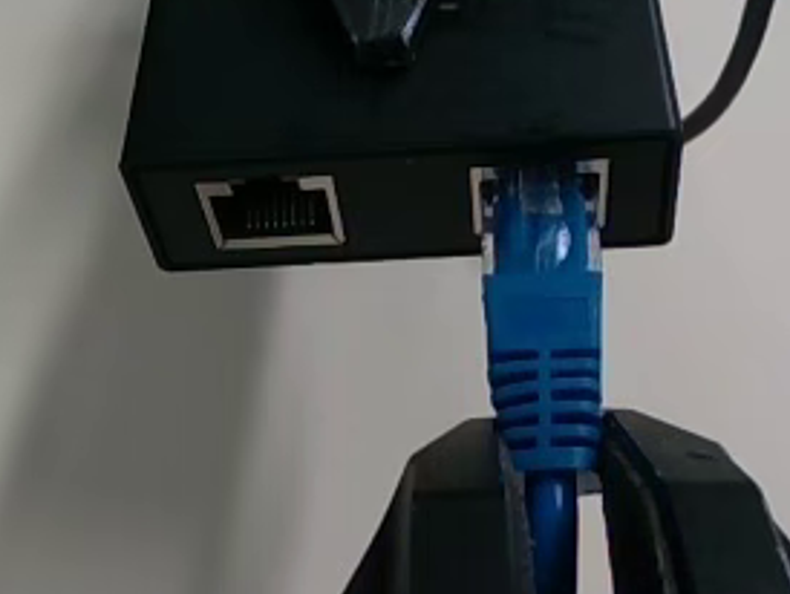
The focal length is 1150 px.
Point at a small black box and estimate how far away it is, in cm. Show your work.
Position in the image: (269, 154)
Edge pixels: (140, 78), (664, 48)
Apparent size = sqrt((664 - 140)^2 + (78 - 48)^2) = 525 px
Physical size: about 5.4 cm
Distance from the camera = focal length * physical size / apparent size = 1150 * 5.4 / 525 = 11.8 cm
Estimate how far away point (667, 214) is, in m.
0.12
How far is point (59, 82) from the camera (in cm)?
24.7
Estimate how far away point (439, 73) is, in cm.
11.6
